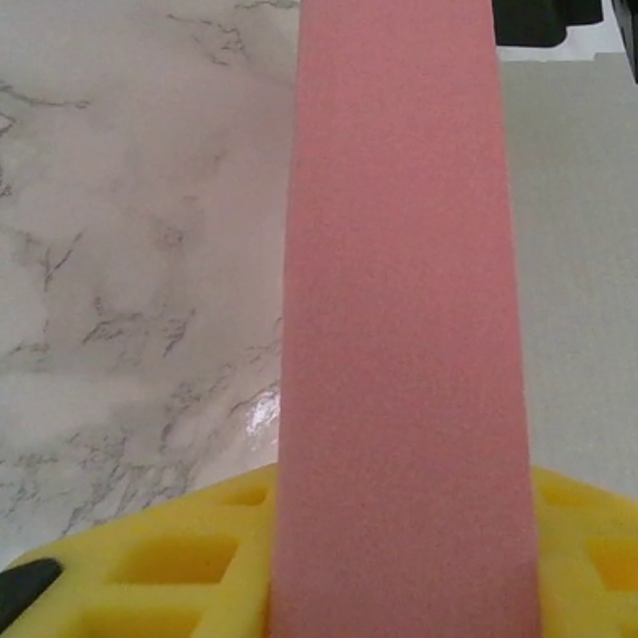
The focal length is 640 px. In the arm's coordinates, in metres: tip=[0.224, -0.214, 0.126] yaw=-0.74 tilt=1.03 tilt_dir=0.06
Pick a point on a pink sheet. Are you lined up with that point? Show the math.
Pink sheet: at (404, 594)
Going straight down, the gripper lands at: (80, 444)
Gap right in the image ≈ -0.027 m (measured in the arm's xy plane; from this camera angle, the point appears right of the landing spot)
Gap up in the image ≈ -0.003 m
Image right, in the arm's axes = (cos(yaw), sin(yaw)) = (cos(-0.74), sin(-0.74)) = (0.738, -0.674)
Image up, in the arm's axes = (-sin(yaw), cos(yaw)) = (0.674, 0.738)
Move = gap right × image right + gap up × image up = -0.027 × (0.738, -0.674) + (-0.003) × (0.674, 0.738) = (-0.022, 0.016) m
New position = tip + move = (0.224, -0.214) + (-0.022, 0.016) = (0.202, -0.198) m
Length of the move = √((-0.022)² + 0.016²) = 0.027 m
Lined up (within 0.02 m)? 0.027 ≥ 0.02, so no
